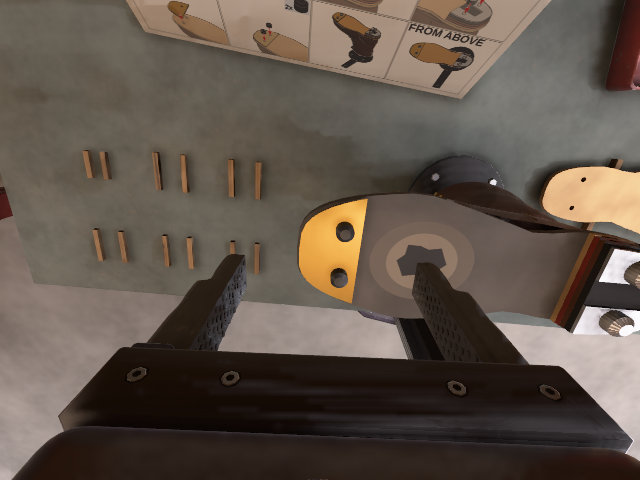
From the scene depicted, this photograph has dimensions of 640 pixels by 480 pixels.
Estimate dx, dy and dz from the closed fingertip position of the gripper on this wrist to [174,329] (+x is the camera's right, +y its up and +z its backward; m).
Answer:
(-0.054, -0.011, 0.064)

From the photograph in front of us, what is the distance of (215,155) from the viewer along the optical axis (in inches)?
17.30

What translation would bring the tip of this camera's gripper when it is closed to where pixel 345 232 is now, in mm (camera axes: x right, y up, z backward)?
(13, 24, -57)

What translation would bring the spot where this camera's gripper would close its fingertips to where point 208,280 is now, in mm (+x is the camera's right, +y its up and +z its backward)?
(-54, 1, 33)

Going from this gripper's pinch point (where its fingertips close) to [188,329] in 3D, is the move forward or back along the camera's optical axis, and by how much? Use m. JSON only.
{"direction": "back", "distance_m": 0.063}

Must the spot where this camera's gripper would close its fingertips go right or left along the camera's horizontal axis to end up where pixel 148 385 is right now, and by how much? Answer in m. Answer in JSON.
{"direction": "left", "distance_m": 0.042}

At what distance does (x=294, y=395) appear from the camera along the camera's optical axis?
63 millimetres

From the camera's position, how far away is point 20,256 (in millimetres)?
1355

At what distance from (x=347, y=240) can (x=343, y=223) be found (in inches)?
0.52

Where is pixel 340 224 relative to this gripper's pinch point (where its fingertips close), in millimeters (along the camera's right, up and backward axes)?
(10, 31, -61)

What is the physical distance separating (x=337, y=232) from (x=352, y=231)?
0.036 ft

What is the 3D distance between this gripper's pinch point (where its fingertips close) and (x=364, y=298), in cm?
10.4

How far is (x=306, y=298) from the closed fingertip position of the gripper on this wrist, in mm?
377

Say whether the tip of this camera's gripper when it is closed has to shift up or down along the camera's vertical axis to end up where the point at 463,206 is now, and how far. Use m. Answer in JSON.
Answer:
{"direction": "up", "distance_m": 0.044}

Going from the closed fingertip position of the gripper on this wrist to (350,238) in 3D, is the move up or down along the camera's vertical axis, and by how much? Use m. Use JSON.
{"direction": "up", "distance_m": 0.020}

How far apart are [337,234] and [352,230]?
0.038 ft

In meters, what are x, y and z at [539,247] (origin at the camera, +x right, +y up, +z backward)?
(0.175, -0.006, -0.237)

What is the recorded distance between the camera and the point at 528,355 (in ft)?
5.010

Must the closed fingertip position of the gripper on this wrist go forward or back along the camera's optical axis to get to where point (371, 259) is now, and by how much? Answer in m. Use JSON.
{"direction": "forward", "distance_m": 0.080}

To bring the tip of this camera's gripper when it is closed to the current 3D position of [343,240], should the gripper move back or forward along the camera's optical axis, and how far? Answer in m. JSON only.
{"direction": "forward", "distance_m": 0.060}
